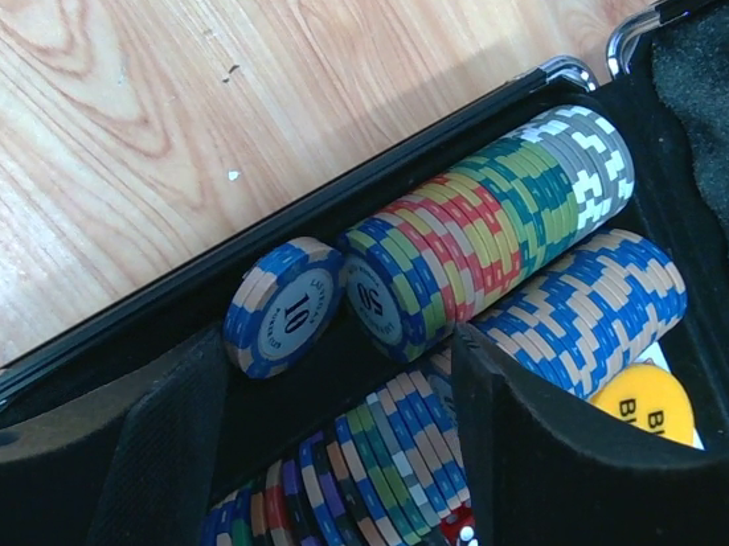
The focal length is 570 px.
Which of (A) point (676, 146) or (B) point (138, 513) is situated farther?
(A) point (676, 146)

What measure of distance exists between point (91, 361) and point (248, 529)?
54mm

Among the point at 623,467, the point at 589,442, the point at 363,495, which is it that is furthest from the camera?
the point at 363,495

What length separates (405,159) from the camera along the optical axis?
15.3 cm

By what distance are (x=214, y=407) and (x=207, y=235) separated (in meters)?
0.06

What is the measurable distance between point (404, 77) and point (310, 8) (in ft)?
0.12

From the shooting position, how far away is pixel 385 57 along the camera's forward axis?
0.19 meters

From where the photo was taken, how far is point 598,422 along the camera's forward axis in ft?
0.28

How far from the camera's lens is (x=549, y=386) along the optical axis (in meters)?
0.10

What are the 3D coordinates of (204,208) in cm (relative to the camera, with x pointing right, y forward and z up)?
(-4.7, 16.7, 1.9)

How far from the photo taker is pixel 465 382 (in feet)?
0.40

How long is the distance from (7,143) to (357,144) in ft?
0.33

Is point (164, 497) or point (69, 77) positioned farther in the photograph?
point (69, 77)

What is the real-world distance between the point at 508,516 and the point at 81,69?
0.498 ft

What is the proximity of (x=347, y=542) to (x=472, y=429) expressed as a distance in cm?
4.9

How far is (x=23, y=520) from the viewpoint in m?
0.06

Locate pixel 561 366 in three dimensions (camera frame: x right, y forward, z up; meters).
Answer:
(0.055, 0.158, -0.026)

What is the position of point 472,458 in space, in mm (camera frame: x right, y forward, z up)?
(22, 115, -37)

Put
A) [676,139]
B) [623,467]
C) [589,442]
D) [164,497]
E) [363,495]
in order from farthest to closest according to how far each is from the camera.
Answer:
[676,139], [363,495], [164,497], [589,442], [623,467]

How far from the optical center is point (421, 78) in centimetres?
19.3

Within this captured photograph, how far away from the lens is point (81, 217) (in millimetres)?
155

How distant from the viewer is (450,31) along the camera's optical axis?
0.644ft

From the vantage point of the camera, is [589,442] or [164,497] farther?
[164,497]
